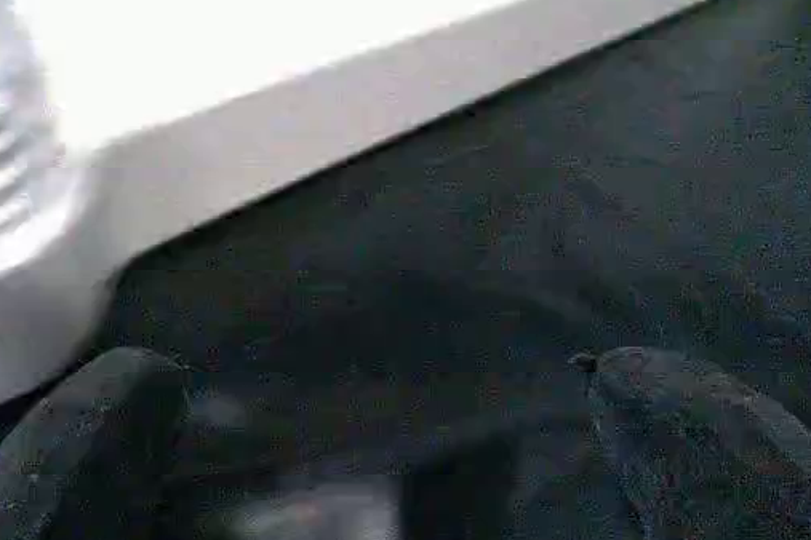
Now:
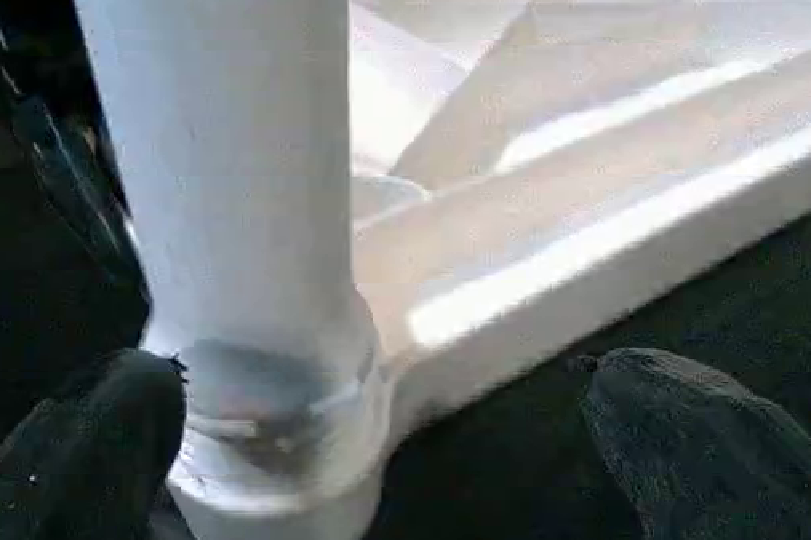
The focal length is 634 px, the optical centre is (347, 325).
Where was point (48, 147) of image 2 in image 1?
out of view
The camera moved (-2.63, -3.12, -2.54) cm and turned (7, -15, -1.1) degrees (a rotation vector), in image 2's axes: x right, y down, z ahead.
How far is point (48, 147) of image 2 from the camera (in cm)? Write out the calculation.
Match in image 1: out of view, so can't triangulate
Depth ≈ 20.9 cm
